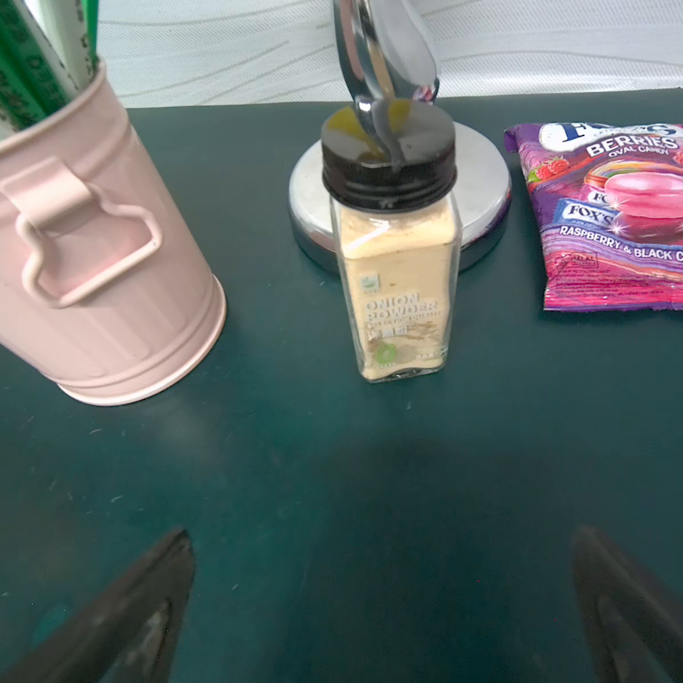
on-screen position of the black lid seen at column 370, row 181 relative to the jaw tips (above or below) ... Above.
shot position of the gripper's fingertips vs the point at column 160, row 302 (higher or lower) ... Lower.
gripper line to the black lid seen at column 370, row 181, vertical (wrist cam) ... 7.3 cm up.
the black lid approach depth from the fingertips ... 7.4 cm.
